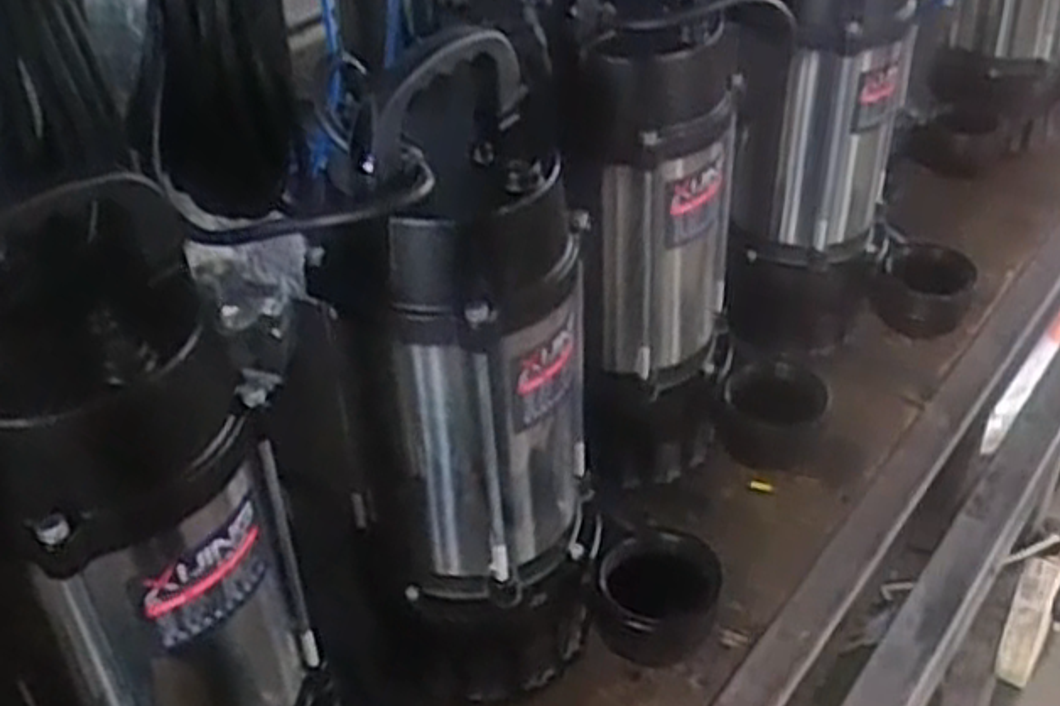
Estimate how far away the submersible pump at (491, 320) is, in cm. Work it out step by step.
Edges: (474, 23), (474, 698)
Real size ≈ 36.6 cm
Size in pixels = 698 − 23 = 675 px
Focal length ≈ 1180 px
Depth = focal length × real size ÷ size in pixels = 1180 × 36.6 ÷ 675 = 64.0 cm
